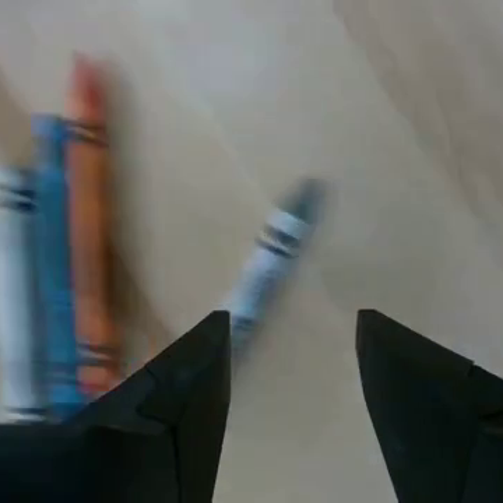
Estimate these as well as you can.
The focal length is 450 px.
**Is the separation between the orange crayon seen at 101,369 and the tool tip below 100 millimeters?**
yes

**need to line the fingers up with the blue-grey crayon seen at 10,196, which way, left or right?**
Pretty sure it's left.

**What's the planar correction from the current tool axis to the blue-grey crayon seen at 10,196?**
Shift 78 millimeters left and 28 millimeters up.

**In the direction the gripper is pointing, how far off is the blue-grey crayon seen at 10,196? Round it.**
Approximately 1 inch.

